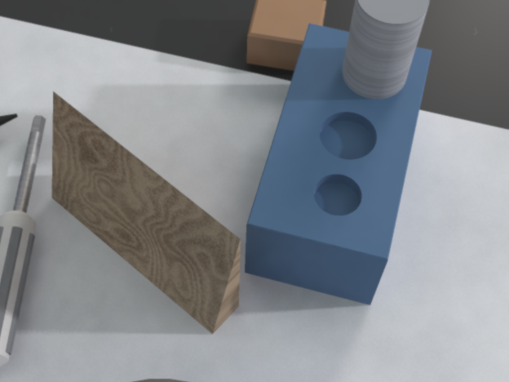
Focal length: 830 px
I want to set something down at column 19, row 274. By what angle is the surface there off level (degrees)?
51
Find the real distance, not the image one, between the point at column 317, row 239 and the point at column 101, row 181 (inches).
3.9
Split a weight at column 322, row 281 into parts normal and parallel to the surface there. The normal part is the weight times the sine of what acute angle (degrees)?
0
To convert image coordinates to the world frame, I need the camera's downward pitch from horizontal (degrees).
60
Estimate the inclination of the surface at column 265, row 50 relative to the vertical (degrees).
0
